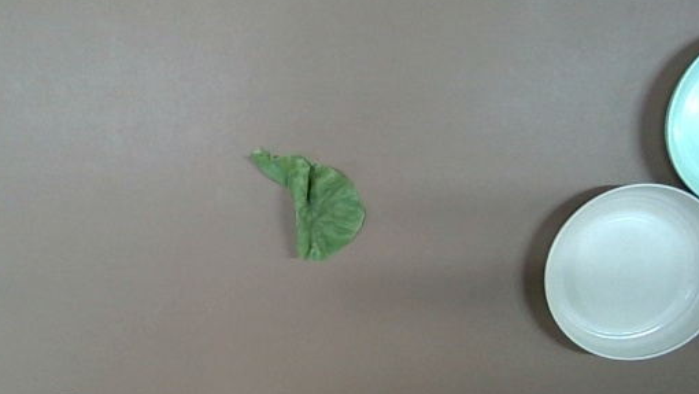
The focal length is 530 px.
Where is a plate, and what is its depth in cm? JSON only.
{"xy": [627, 264], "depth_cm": 59.3}
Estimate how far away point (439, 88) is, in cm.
58.0
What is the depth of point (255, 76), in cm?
58.8
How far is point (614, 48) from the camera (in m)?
0.564
